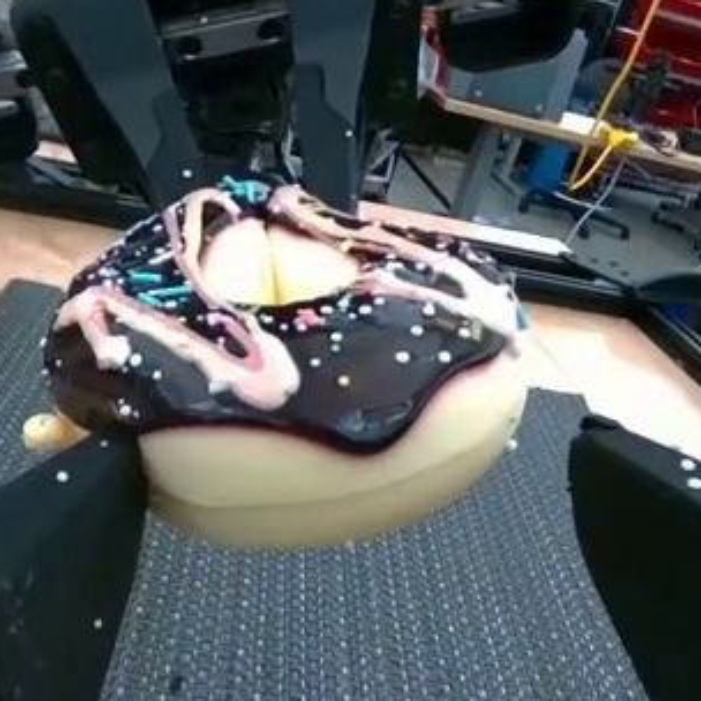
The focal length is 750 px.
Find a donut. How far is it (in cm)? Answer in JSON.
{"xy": [284, 337], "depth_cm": 10.0}
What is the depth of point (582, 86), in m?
2.367
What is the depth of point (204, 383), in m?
0.096
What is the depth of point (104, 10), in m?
0.155
